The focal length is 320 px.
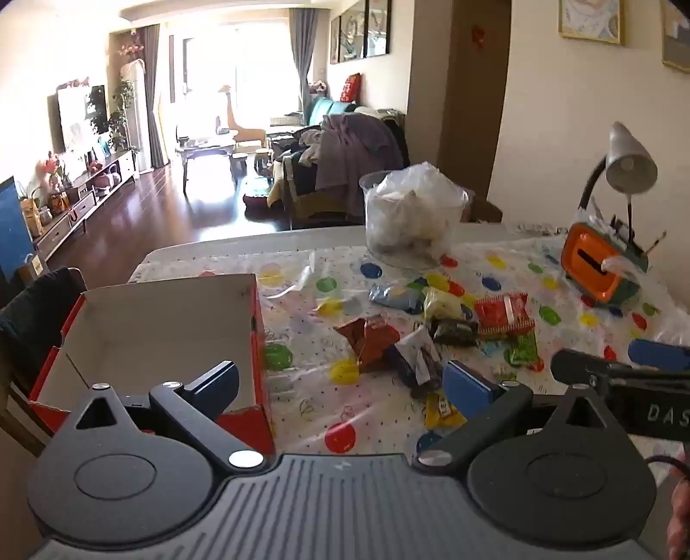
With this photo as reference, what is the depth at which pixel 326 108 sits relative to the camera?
3.414 metres

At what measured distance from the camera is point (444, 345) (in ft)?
1.540

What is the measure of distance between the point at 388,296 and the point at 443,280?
140 mm

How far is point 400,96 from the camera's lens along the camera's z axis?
2.017 meters

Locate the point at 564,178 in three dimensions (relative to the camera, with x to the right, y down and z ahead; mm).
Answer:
(783, -385, 894)

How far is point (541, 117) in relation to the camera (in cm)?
92.1

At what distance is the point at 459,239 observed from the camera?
29.98 inches

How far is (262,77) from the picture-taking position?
3779mm

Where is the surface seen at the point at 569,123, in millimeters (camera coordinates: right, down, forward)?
(785, -566, 799)

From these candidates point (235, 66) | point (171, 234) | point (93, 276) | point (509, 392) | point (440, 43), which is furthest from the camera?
point (235, 66)

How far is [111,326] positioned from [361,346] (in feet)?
1.253

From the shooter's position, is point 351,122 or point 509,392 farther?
point 351,122

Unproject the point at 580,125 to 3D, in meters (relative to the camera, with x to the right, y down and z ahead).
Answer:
(0.794, -0.543, 0.752)

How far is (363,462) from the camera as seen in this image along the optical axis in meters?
0.060

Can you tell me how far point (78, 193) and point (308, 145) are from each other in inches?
88.38

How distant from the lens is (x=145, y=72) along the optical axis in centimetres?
313.6

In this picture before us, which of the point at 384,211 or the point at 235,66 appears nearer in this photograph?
the point at 384,211

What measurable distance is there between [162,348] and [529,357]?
55.6 cm

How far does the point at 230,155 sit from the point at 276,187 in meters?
1.541

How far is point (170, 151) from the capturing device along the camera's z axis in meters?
4.000

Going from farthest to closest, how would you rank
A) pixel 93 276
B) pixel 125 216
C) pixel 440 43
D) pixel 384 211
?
pixel 125 216, pixel 93 276, pixel 440 43, pixel 384 211

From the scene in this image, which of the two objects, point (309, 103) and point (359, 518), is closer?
point (359, 518)

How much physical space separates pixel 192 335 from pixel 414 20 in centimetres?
228.1
